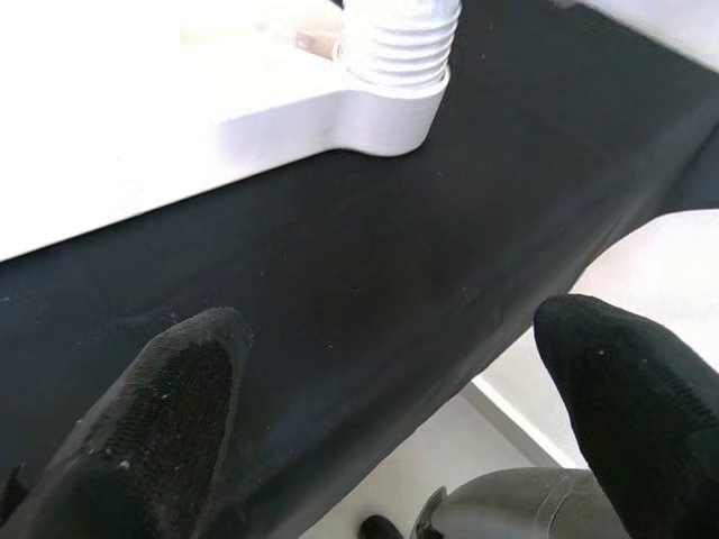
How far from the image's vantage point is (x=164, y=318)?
185 millimetres

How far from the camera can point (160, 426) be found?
65mm

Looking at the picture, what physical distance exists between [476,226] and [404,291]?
0.195ft

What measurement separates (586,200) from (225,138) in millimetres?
200

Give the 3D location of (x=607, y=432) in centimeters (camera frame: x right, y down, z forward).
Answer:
(4.1, 2.7, 7.5)

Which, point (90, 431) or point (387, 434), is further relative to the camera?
point (387, 434)

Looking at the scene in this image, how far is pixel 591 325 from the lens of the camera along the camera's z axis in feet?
0.278

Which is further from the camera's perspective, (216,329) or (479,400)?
(479,400)

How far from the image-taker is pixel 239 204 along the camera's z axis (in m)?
0.223

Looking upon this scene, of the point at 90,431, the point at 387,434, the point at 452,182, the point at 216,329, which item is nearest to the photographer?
the point at 90,431

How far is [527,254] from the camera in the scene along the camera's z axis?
0.234 meters

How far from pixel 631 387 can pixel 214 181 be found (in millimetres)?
197

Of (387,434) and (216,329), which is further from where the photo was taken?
(387,434)

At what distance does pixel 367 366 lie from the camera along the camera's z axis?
0.187 m

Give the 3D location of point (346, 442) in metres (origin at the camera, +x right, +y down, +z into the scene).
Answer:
(-0.005, 0.064, 0.171)

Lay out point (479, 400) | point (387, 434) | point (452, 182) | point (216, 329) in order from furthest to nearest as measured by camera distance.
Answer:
1. point (479, 400)
2. point (452, 182)
3. point (387, 434)
4. point (216, 329)

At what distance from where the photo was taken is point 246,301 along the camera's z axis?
19.4cm

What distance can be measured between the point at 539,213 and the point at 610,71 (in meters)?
0.193

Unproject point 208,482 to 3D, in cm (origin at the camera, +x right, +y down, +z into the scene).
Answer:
(-2.6, 3.6, 7.8)

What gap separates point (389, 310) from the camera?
202 mm

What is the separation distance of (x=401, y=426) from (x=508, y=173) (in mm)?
158

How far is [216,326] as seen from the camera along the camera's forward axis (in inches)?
3.49

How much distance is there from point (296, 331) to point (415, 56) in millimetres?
130
